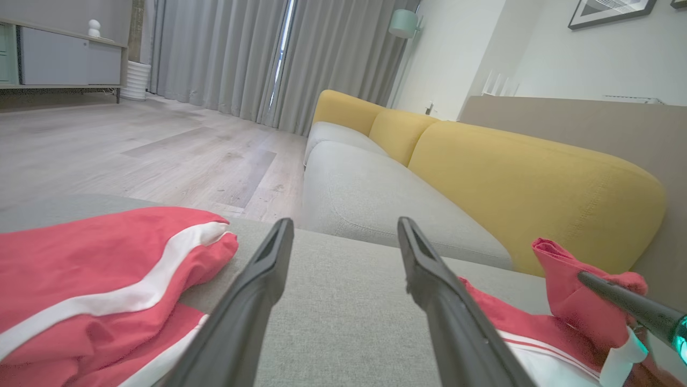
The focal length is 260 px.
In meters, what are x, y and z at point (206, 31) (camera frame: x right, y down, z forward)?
(-1.604, -2.029, 2.985)

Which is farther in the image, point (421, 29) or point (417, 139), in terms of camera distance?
point (421, 29)

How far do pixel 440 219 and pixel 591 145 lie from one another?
733mm

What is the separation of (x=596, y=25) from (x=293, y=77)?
2.887 m

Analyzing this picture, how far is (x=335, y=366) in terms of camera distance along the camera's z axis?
0.209 meters

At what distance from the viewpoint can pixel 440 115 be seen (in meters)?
2.072

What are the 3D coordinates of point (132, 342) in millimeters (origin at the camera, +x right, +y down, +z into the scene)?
(-138, 90, 165)

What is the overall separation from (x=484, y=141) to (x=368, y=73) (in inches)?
108.81

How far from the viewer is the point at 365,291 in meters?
0.307

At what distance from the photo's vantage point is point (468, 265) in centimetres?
48.9

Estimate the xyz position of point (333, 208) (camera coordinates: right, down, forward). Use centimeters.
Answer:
(-2.5, 1.0, 66.7)

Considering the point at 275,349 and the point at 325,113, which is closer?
the point at 275,349

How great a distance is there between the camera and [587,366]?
9.73 inches

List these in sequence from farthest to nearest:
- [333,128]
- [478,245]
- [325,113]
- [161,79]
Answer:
[161,79]
[325,113]
[333,128]
[478,245]

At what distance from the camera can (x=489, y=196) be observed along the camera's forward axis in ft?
3.096

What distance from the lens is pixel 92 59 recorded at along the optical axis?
5.953 feet

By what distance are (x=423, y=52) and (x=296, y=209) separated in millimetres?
2361

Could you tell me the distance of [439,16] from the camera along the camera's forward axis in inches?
98.68

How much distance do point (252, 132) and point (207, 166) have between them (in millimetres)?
1389

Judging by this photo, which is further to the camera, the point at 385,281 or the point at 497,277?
the point at 497,277

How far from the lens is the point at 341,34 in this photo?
3192 mm

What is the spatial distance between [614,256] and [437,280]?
937 mm

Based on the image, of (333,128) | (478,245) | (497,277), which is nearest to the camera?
(497,277)
